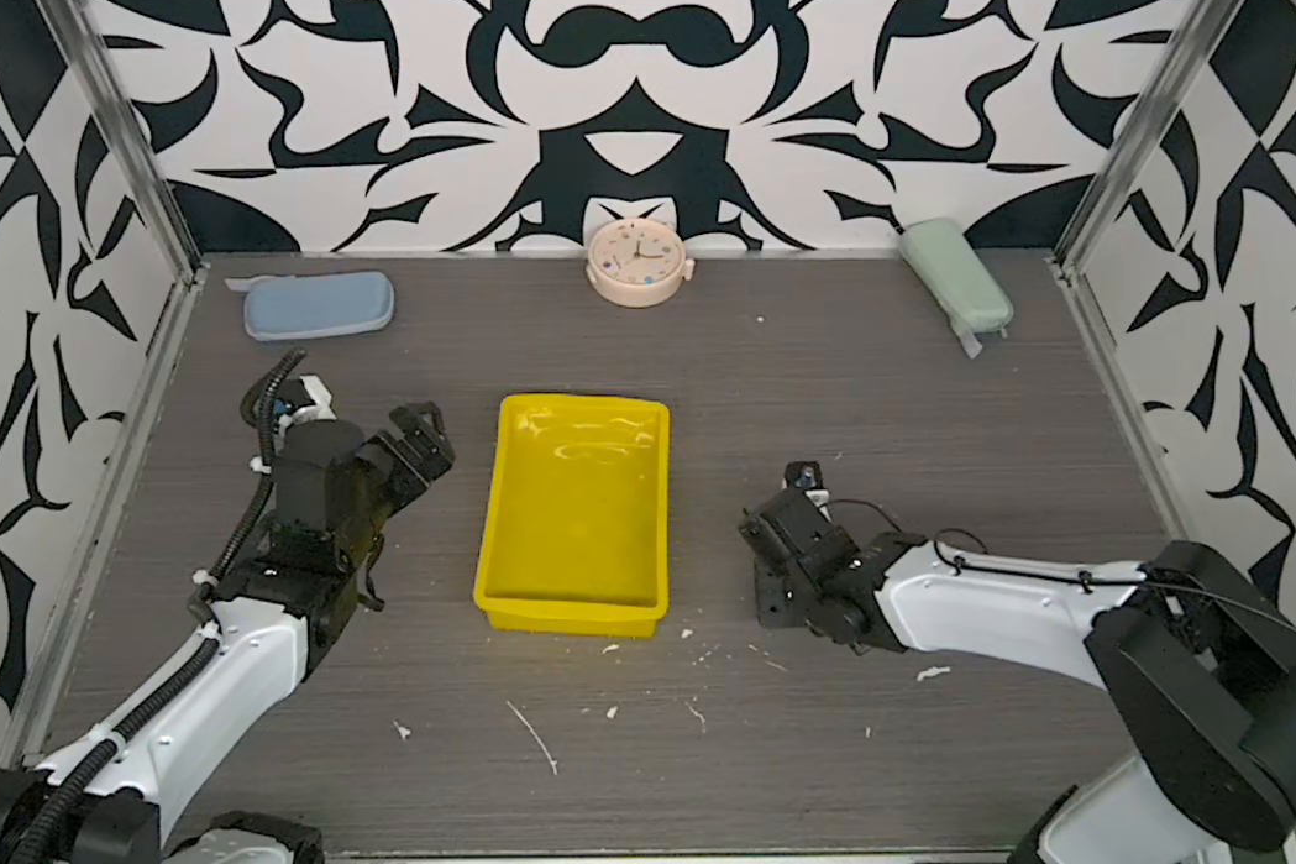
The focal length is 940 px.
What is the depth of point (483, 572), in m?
0.875
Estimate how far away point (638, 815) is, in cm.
80.9
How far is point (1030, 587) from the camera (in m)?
0.556
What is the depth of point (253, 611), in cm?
61.2
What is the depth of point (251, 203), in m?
1.215
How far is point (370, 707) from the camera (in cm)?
87.4
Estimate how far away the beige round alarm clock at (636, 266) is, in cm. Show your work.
Opposite edges: (602, 232), (671, 301)
Actual span ≈ 13.0 cm
Span in the image = √((671 - 602)² + (301 - 232)²) = 98 px
Depth = focal length · actual span / span in the image = 940 · 13.0 / 98 = 124.7 cm
